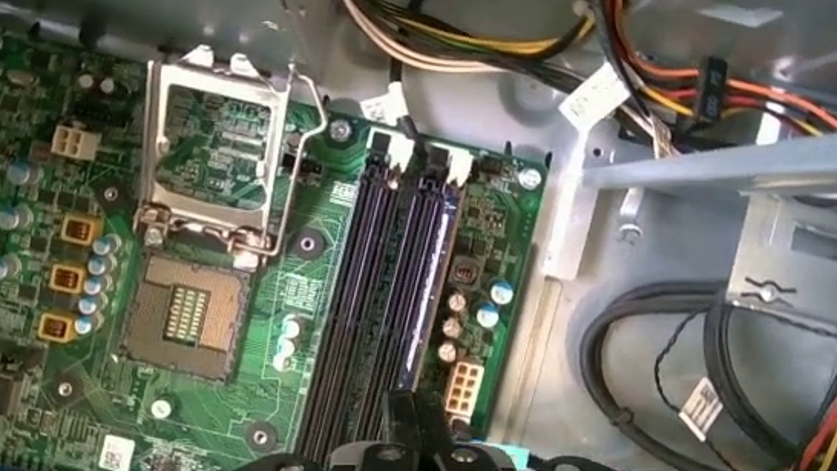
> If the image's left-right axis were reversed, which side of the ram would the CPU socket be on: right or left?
Right.
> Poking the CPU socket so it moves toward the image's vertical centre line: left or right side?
Left.
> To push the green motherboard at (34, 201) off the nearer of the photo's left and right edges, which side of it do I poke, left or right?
Right.
